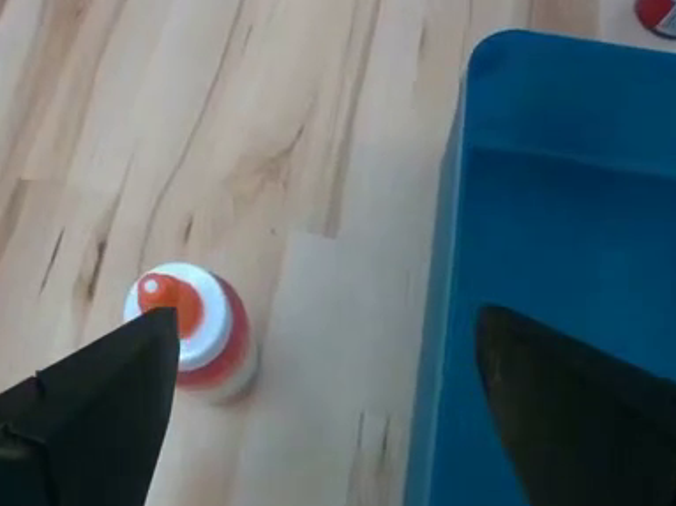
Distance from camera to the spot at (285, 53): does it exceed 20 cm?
Yes.
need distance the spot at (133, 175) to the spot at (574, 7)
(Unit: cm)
24.4 cm.
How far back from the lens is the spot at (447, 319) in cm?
17.9 cm.
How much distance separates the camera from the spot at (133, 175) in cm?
26.1 cm.
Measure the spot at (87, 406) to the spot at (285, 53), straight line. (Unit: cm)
25.3 cm.
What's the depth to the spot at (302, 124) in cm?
27.6 cm.
